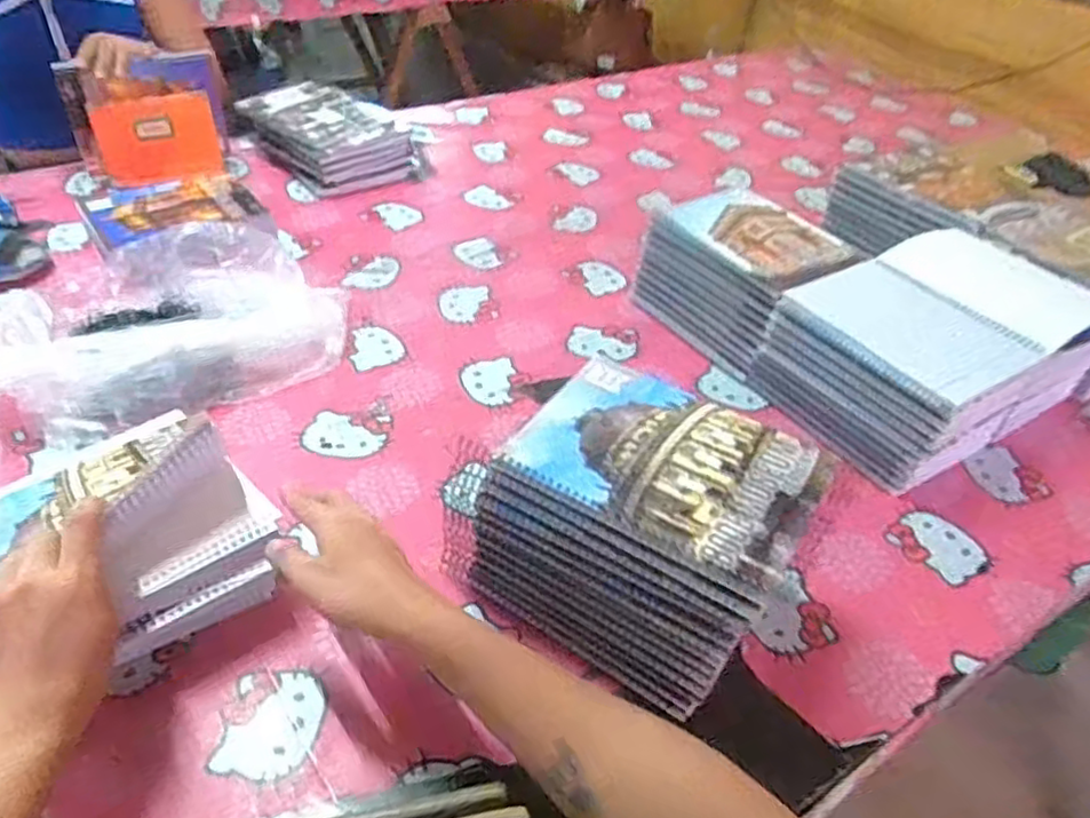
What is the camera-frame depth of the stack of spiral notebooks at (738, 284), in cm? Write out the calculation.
Edges: (634, 299), (858, 254)
True span across the line of sight ~ 26.5 cm
Apparent span = sqrt((858 - 634)**2 + (299 - 254)**2) = 228 px
Focal length ~ 750 px
Depth = focal length * true span / apparent span = 750 * 26.5 / 228 = 87.2 cm
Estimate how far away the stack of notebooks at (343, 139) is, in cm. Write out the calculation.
Edges: (234, 105), (427, 172)
True span across the line of sight ~ 30.8 cm
Apparent span = sqrt((427 - 234)**2 + (172 - 105)**2) = 204 px
Depth = focal length * true span / apparent span = 750 * 30.8 / 204 = 113.2 cm
